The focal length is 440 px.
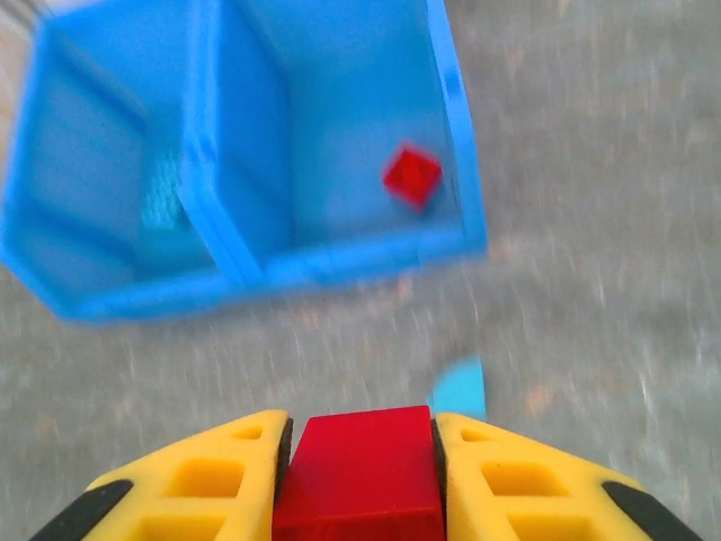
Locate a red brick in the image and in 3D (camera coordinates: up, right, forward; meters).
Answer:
(358, 485), at (-0.037, -0.001, 0.075)

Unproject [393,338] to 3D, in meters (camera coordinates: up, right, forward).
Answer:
(-0.050, 0.020, 0.305)

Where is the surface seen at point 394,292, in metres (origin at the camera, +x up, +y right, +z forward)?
(-0.018, 0.021, 0.315)

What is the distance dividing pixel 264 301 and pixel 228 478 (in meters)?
0.276

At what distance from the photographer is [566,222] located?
299mm

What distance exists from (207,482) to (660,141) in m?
0.345

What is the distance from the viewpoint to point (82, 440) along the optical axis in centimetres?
34.4

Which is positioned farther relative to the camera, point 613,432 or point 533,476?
point 613,432

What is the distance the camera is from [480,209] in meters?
0.243

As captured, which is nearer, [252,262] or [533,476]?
[533,476]

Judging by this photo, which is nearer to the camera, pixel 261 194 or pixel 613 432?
pixel 613 432

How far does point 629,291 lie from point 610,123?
0.124 metres

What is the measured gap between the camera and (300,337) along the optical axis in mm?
324

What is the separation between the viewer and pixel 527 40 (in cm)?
35.2

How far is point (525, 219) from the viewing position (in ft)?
1.008

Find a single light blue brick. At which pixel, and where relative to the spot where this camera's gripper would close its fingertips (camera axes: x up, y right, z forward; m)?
(459, 387), offset (-0.034, 0.054, 0.161)

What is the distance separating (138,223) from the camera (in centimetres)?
39.2

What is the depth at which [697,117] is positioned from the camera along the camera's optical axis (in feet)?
0.976

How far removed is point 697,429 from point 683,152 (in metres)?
0.177

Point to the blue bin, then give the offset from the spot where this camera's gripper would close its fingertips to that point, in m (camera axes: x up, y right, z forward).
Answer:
(337,265), offset (0.036, -0.018, 0.181)
